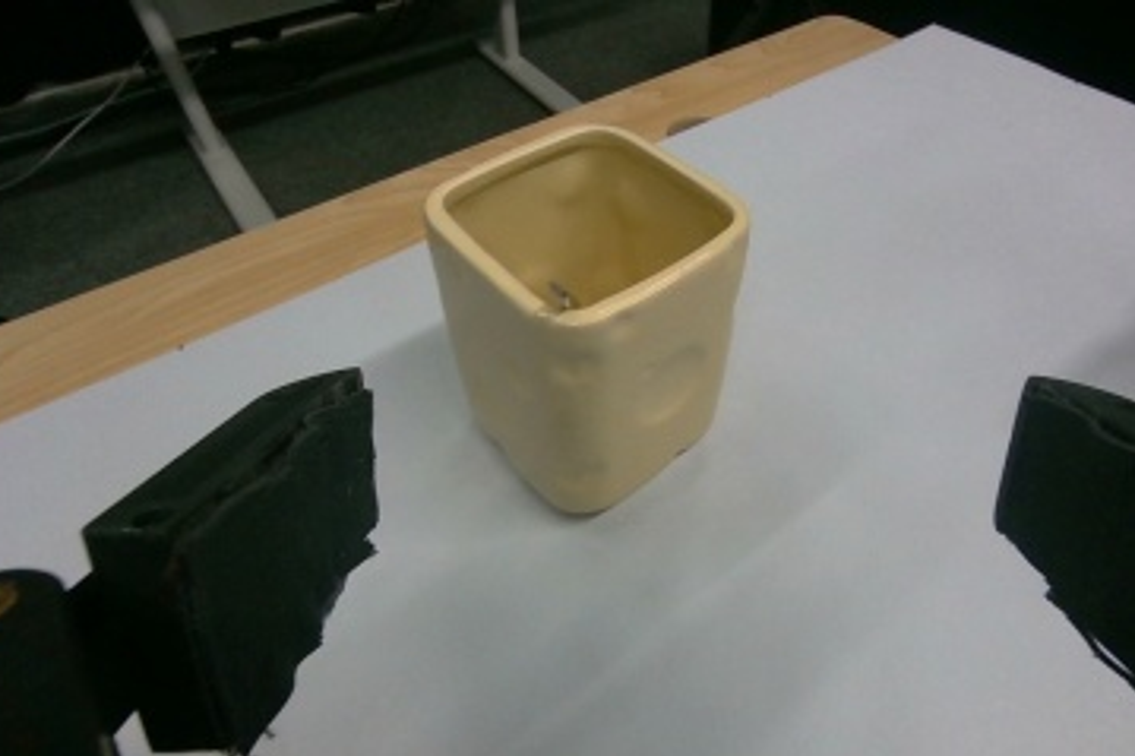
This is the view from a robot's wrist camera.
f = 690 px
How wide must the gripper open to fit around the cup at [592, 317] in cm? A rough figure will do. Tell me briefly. Close to 10 centimeters.
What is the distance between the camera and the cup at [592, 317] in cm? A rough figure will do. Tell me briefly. Around 18 centimeters.
